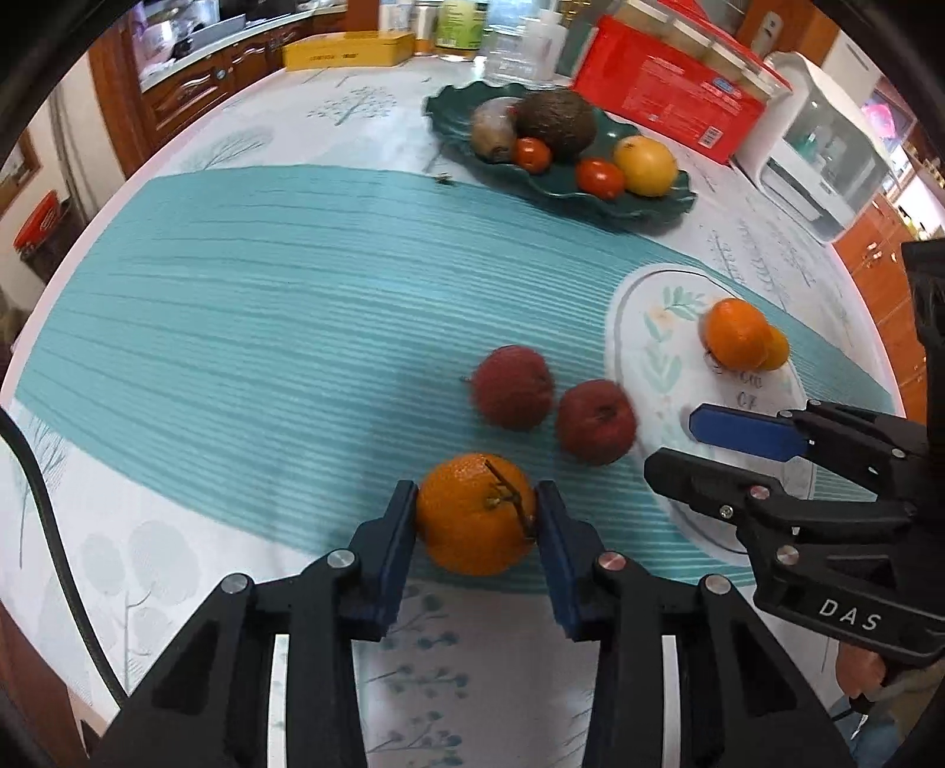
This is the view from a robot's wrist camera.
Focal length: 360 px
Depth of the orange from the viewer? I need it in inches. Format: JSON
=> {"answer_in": 3.8}
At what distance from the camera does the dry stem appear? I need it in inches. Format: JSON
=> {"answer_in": 4.0}
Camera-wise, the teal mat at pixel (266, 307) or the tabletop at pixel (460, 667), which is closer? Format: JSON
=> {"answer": "tabletop"}
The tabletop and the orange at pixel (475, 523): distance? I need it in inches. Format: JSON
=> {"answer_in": 2.6}
